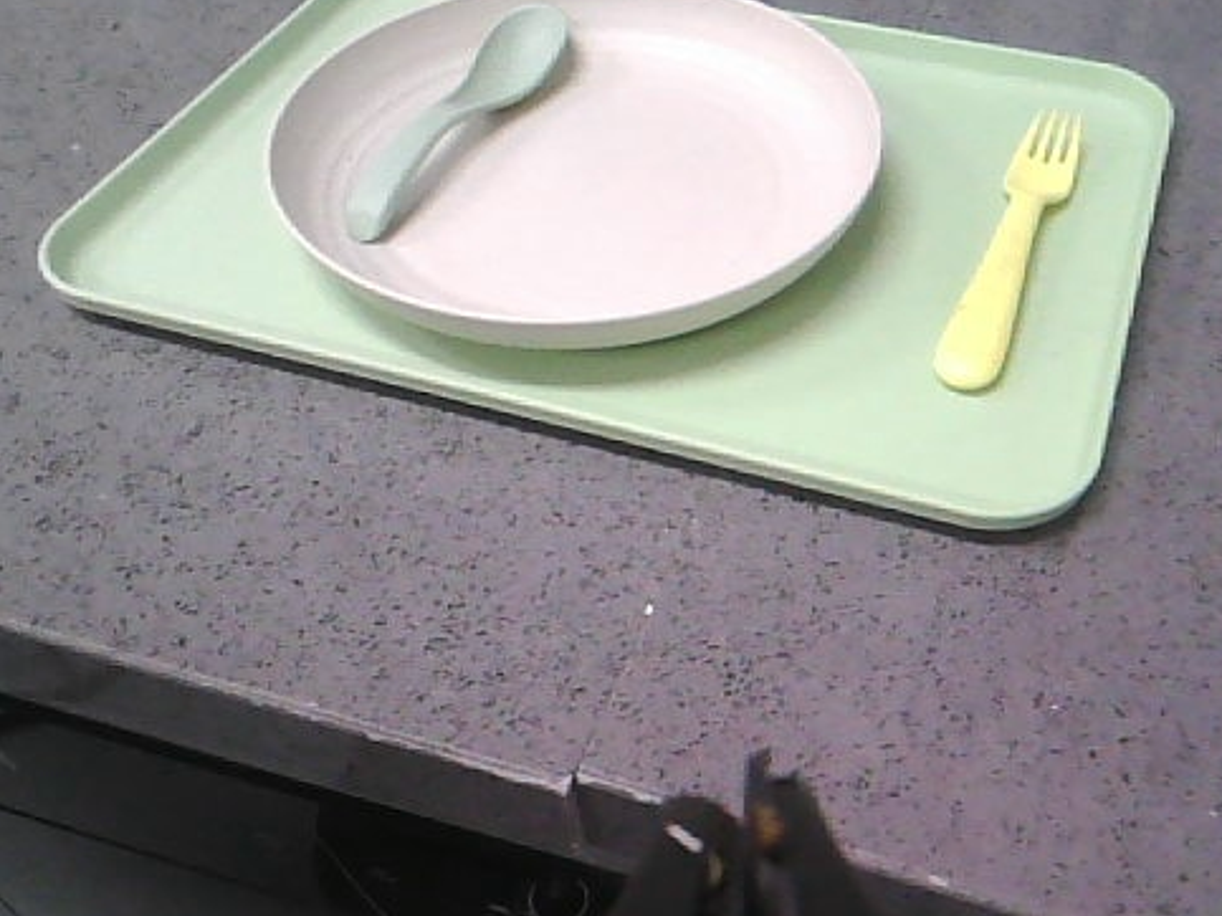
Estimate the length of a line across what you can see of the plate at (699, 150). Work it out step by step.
Physical size ≈ 21.8 cm
Edges: (269, 163), (879, 163)
Size in pixels = 879 - 269 = 610 px
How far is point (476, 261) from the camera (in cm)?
44.8
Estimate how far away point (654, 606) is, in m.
0.356
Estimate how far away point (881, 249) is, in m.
0.457
